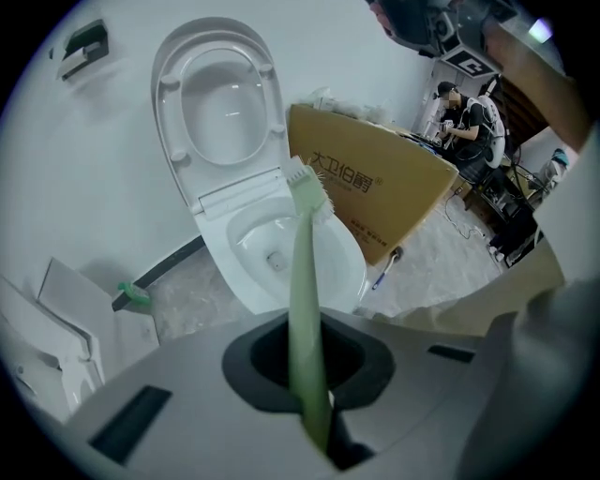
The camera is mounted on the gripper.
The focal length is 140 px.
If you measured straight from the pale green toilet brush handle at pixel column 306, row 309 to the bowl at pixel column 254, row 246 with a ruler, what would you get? 461 millimetres
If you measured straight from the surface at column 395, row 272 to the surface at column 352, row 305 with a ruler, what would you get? 666 millimetres
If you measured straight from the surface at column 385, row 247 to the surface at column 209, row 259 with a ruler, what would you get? 930 millimetres
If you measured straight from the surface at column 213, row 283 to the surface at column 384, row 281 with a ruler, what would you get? 916 millimetres
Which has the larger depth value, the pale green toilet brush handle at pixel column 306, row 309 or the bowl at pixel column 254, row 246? the bowl
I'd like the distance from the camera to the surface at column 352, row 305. 257 millimetres
